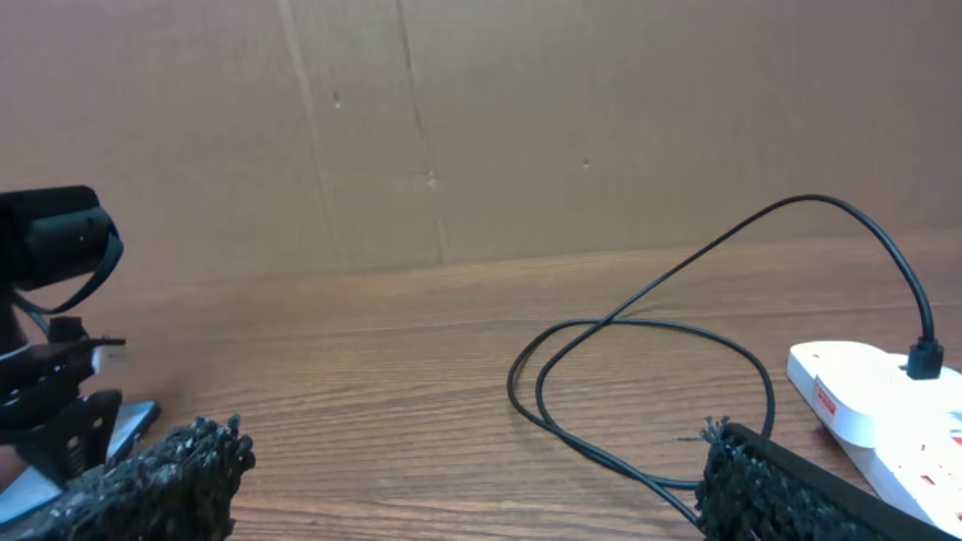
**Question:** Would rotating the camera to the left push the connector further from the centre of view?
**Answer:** yes

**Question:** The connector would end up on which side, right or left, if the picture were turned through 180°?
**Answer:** left

